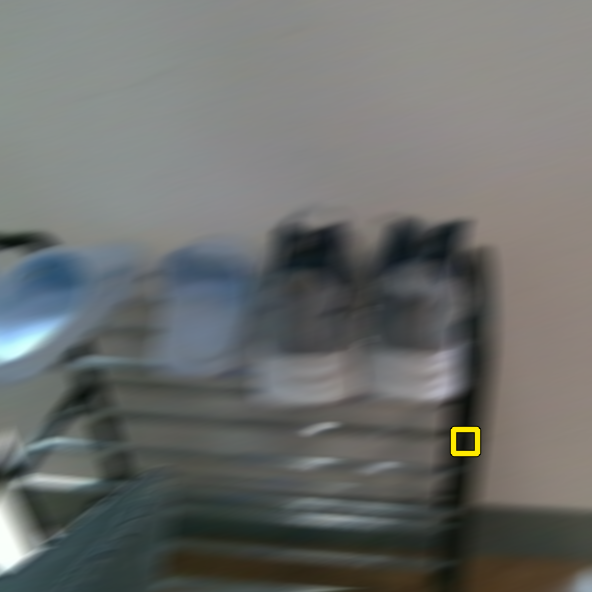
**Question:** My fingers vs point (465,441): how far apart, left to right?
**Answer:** Right by 6.6 centimetres

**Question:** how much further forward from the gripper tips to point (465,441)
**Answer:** 32.3 centimetres

